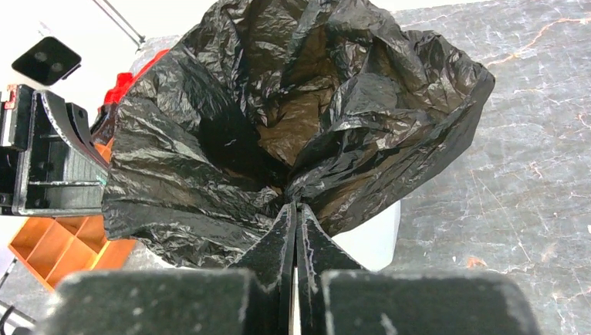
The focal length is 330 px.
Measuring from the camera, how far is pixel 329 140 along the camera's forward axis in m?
0.179

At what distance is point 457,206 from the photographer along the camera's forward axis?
1.372 ft

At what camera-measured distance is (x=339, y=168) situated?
0.172m

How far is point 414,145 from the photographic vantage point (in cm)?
16.2

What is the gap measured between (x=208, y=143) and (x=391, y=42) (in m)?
0.155

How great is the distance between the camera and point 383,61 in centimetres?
19.7

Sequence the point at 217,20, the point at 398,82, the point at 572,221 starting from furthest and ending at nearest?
the point at 572,221
the point at 217,20
the point at 398,82

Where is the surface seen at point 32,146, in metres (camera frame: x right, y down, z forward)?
(-0.204, -0.016, 0.260)

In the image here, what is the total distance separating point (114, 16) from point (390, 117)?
0.990 metres

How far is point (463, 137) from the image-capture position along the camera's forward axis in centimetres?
17.0

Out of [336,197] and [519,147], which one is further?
[519,147]

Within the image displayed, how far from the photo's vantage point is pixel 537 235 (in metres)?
0.371

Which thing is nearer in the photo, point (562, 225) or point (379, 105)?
point (379, 105)

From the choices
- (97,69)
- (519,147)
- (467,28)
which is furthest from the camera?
(97,69)

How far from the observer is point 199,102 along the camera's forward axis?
10.84 inches

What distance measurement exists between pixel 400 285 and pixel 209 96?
0.273 m

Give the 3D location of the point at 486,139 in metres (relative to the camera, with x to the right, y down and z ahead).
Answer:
(0.257, -0.038, 0.443)

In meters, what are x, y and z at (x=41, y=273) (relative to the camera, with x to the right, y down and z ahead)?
(-0.454, 0.190, 0.594)

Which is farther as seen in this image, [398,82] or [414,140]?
[398,82]

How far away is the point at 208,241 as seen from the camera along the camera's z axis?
0.616 ft

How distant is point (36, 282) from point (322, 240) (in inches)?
30.65

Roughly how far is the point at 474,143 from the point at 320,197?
0.365 m

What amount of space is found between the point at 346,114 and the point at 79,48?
92.8 cm
